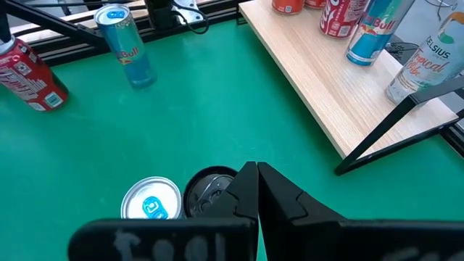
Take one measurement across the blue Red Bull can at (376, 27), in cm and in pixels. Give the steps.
Real size: about 5.2 cm
Edge pixels: (361, 17), (390, 36)
Apparent size = sqrt((390 - 361)^2 + (36 - 17)^2) = 35 px
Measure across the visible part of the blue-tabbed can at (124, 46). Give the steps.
Real size: about 4.8 cm
Edge pixels: (113, 52), (140, 38)
Apparent size = sqrt((140 - 113)^2 + (52 - 38)^2) = 30 px
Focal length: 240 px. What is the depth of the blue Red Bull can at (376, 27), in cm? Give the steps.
Depth = focal length * real size / apparent size = 240 * 5.2 / 35 = 35.7 cm
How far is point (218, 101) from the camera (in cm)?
43.3
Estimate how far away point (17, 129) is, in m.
0.40
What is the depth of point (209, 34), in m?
0.53
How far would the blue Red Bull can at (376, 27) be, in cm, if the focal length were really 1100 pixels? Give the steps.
Depth = focal length * real size / apparent size = 1100 * 5.2 / 35 = 163.4 cm
